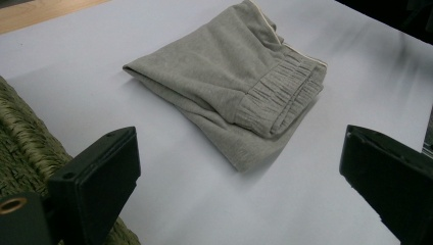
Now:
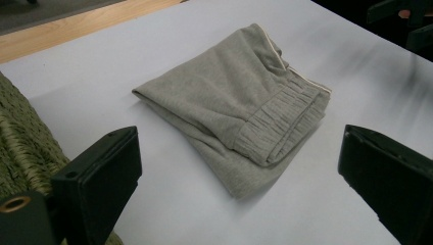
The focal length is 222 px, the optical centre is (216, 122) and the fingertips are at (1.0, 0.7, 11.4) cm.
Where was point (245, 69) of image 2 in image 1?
[240, 44]
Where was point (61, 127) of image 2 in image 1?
[46, 108]
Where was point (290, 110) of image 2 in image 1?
[290, 82]
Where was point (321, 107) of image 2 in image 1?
[318, 80]
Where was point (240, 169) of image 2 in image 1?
[244, 141]
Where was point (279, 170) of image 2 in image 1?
[282, 143]
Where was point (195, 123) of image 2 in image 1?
[193, 97]
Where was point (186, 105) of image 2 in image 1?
[182, 79]
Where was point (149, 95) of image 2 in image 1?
[142, 70]
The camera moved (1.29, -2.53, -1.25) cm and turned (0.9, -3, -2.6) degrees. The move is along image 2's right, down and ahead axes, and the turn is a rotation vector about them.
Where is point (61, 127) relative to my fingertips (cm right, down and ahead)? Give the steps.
Same point in image 1: (46, 108)
Lens distortion: small
Without the rotation = (46, 108) rotated by (-0.9, 3, 2.6) degrees = (65, 105)
Disparity in y = 105 - 127 = -22 px
Pixels from centre = 105 - 122 = -17 px
Depth = (focal length × move down - pixels from centre × move ahead) / disparity = (222 × (-2.53) - (-17) × (-1.25)) / (-22) = (-561.66 - 21.25) / (-22) = -582.91 / (-22) = 26.5 cm
Right of the camera ≈ -18.7 cm
Down from the camera ≈ 0.5 cm
From the fingertips = (right, down, depth) - fingertips = (-18.7, 0.5, 26.5) - (1.0, 0.7, 11.4) = (-19.7, -0.2, 15.1) cm
Would the fingertips close on that exact spot? no
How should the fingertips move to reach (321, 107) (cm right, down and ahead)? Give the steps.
Same point in image 1: (318, 80)
Lens distortion: small
Without the rotation = (318, 80) rotated by (-0.9, 3, 2.6) degrees = (334, 88)
Disparity in y = 88 - 107 = -19 px
Pixels from centre = 88 - 122 = -34 px
Depth = (focal length × move down - pixels from centre × move ahead) / disparity = (222 × (-2.53) - (-34) × (-1.25)) / (-19) = (-561.66 - 42.5) / (-19) = -604.16 / (-19) = 31.8 cm
Right of the camera = (x - centre x) × depth / focal length = (321 - 216) × 31.8 / 222 = 15.0 cm
Down from the camera = (y - centre y) × depth / focal length = (107 - 122) × 31.8 / 222 = -2.1 cm
From the fingertips = (right, down, depth) - fingertips = (15.0, -2.1, 31.8) - (1.0, 0.7, 11.4) = (14.0, -2.8, 20.4) cm
Would the fingertips close on that exact spot? no
